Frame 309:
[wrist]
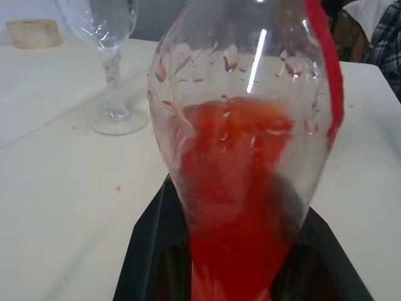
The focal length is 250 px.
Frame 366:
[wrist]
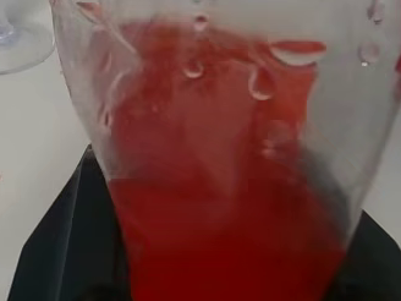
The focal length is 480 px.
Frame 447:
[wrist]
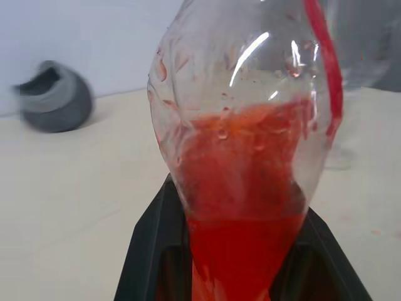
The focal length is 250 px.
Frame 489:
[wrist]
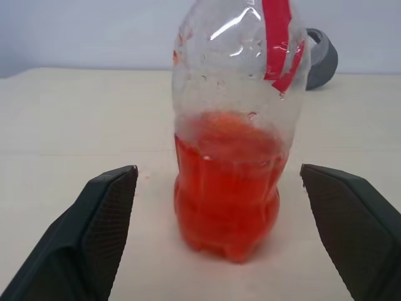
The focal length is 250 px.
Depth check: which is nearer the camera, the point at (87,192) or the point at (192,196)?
the point at (87,192)
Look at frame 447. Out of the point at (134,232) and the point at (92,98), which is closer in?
the point at (134,232)
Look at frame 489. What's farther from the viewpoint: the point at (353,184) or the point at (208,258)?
the point at (208,258)
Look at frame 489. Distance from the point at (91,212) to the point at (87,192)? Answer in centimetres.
1.0 centimeters
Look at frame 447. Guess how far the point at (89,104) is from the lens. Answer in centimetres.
39.6 centimeters
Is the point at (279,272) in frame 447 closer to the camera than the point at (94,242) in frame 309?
yes
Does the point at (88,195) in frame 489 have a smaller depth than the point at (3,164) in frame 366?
yes
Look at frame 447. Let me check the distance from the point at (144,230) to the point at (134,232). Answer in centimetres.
0.3 centimeters
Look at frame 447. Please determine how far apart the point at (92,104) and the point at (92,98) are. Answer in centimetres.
0.9 centimeters
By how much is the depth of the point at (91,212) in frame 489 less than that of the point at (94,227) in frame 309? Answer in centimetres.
11.8 centimeters
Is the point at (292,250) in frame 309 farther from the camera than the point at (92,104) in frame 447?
no
